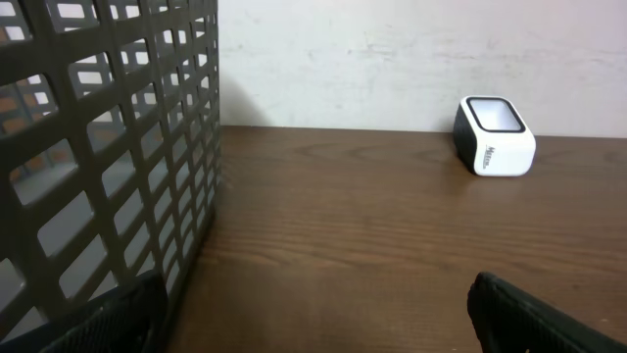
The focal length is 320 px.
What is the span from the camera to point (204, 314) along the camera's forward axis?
0.279 metres

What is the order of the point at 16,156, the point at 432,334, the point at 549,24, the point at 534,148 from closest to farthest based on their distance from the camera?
the point at 16,156 < the point at 432,334 < the point at 534,148 < the point at 549,24

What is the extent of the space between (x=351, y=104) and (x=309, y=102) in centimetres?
8.2

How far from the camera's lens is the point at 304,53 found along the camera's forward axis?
1.877ft

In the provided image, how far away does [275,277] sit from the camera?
12.45 inches

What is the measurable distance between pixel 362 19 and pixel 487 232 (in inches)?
15.41

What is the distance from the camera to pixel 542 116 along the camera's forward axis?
61.1cm

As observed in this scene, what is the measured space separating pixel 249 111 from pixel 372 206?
342 millimetres

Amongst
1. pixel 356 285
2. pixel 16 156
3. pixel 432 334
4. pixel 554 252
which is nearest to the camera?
pixel 16 156

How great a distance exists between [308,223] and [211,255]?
0.384 feet

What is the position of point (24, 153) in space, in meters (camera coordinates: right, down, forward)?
(-0.089, -0.007, 0.097)

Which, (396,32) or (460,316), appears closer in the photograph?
(460,316)

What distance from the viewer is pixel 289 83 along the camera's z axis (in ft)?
1.973

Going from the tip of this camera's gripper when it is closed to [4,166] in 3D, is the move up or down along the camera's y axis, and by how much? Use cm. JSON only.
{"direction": "up", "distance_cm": 3.7}

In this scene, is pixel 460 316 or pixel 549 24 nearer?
pixel 460 316

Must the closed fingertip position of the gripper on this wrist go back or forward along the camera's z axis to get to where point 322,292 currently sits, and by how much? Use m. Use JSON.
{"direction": "forward", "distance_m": 0.206}

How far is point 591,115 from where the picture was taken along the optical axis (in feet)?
1.985

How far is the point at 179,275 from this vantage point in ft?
0.862

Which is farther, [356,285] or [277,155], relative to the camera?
[277,155]

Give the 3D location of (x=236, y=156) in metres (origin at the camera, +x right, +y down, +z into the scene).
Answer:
(-0.131, -0.034, 0.531)

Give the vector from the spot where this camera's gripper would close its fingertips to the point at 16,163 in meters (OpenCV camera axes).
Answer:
(-0.088, -0.038, -0.001)

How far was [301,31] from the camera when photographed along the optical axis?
1.818ft

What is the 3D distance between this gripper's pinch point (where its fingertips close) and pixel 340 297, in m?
0.218

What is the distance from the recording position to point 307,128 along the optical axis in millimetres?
633

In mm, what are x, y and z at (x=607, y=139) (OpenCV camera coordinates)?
(572, -72, 615)

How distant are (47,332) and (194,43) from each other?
0.728ft

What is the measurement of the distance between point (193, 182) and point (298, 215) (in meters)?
0.161
